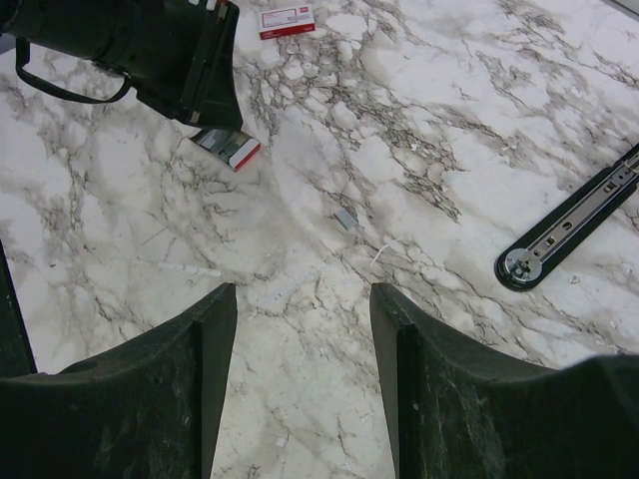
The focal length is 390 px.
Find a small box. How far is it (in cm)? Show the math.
Pixel: (292, 20)
Endpoints: (260, 26), (312, 17)
Span in the image = sqrt((312 - 260)^2 + (26 - 17)^2) = 53 px
Actual span: about 6.5 cm
Depth = focal length * actual span / span in the image = 390 * 6.5 / 53 = 47.8 cm
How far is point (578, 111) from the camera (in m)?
0.389
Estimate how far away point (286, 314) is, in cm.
33.1
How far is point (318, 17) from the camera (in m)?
0.491
